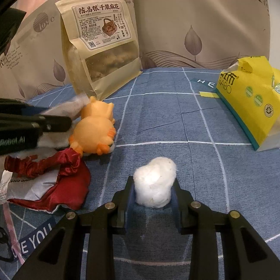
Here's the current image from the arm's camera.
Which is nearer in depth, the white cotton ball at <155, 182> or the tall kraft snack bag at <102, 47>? the white cotton ball
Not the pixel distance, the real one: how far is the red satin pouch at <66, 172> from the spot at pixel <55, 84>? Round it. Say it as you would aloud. forty-seven centimetres
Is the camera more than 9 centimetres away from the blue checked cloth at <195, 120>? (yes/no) yes
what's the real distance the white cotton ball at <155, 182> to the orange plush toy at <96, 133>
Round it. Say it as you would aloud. eight centimetres
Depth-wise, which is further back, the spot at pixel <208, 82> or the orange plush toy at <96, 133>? the spot at pixel <208, 82>
